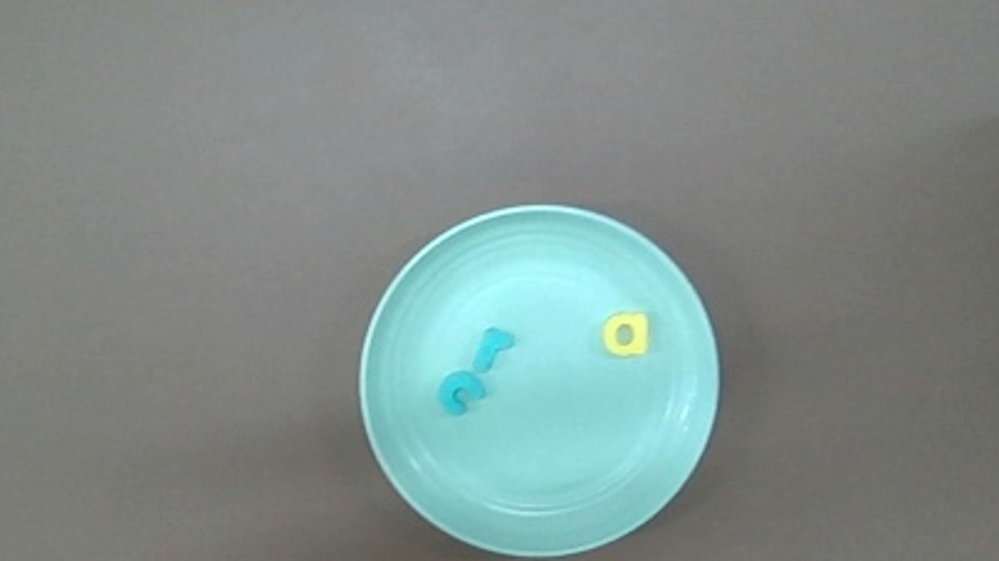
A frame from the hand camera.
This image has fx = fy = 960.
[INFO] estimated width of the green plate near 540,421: 0.197 m
